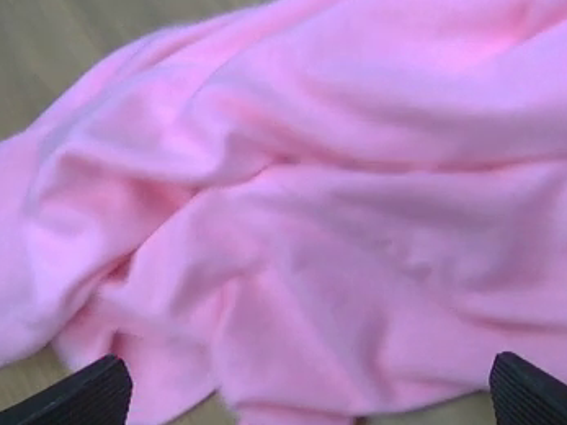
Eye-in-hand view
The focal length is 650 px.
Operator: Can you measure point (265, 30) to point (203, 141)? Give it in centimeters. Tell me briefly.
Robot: approx 5.5 cm
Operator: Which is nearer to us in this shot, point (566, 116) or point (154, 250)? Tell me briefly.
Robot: Going with point (566, 116).
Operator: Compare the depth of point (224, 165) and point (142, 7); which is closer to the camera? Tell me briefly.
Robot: Pretty sure it's point (224, 165).
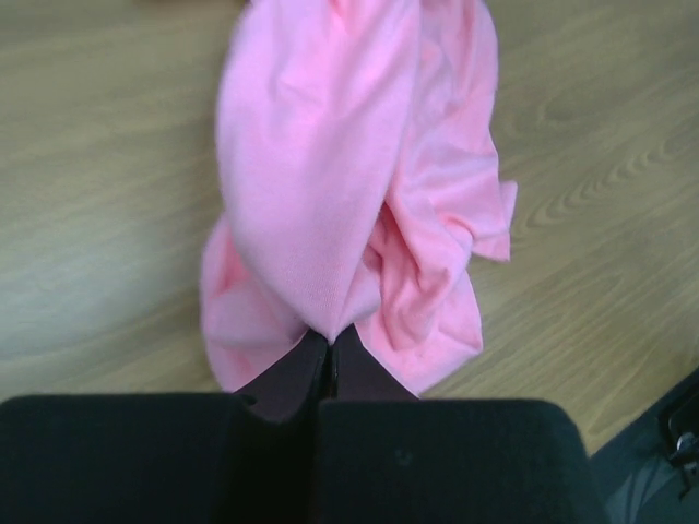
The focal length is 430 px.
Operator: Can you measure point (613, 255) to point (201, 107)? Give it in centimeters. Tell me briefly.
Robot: approx 32.8 cm
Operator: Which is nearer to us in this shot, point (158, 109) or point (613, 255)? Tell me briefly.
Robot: Going with point (158, 109).
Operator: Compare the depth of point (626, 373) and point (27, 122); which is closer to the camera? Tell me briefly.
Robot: Pretty sure it's point (27, 122).
